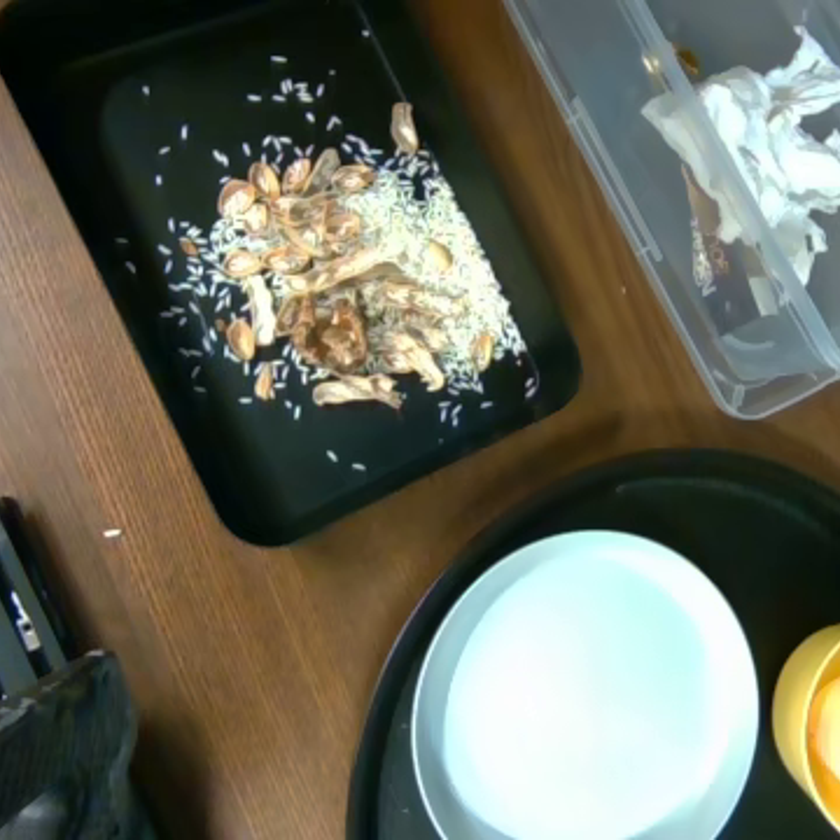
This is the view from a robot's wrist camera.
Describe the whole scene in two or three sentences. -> On a brown wooden surface, a black rectangular tray at the upper left holds scattered white rice-like grains and a pile of brown shells, with a clear plastic bin containing crumpled white tissue and a dark wrapper at the upper right. At the lower right, a round black tray carries a pale round dish and a yellow cup that is partly out of view. Dark objects, possibly part of the gripper, show at the lower left edge.
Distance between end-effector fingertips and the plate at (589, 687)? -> About 32.6 cm.
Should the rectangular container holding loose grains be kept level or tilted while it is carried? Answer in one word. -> Level
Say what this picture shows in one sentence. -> A wooden table seen from above holds a black rectangular tray of white grains and brown shells, a clear plastic bin with crumpled white tissue, and a round black tray with a white dish and a yellow cup on it.
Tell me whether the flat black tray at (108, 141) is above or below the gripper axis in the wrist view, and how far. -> Up 3.4 cm.
